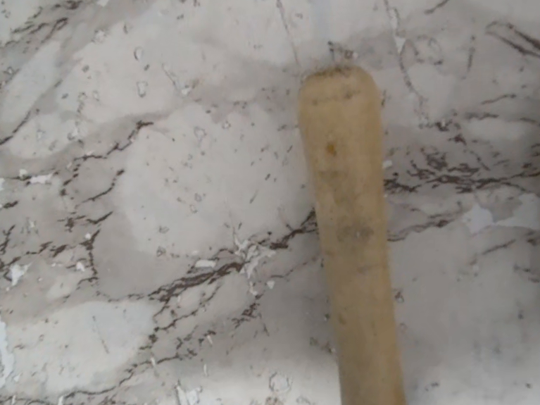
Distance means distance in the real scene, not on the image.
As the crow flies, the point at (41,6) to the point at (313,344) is 13.4 cm.
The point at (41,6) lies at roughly 15.8 cm from the camera.
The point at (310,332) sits 14.3 cm from the camera.
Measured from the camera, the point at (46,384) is 15.4 cm away.
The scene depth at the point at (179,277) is 14.9 cm.
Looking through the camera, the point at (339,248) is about 12.1 cm away.
